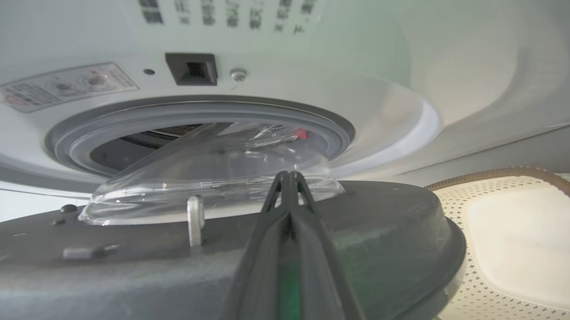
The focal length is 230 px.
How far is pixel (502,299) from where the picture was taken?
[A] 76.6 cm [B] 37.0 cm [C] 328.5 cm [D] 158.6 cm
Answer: [B] 37.0 cm
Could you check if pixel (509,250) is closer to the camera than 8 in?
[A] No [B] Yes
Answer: [A] No
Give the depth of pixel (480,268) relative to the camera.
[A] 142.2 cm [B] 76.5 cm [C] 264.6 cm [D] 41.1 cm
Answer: [D] 41.1 cm
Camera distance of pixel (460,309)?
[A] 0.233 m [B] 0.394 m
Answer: [B] 0.394 m
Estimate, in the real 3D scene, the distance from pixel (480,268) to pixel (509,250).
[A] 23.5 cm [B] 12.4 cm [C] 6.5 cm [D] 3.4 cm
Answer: [C] 6.5 cm
